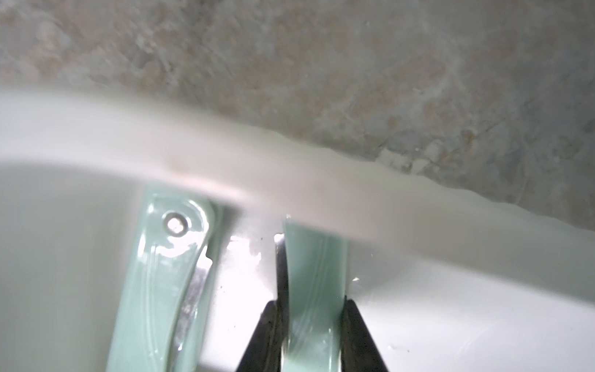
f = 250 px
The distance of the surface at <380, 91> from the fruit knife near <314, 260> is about 58 mm.
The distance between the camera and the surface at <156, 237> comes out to 86 mm.
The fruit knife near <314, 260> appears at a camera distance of 90 mm.
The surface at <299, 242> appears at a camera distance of 88 mm.
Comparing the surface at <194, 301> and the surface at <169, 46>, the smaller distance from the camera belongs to the surface at <169, 46>.
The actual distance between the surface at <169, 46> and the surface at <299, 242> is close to 71 mm.
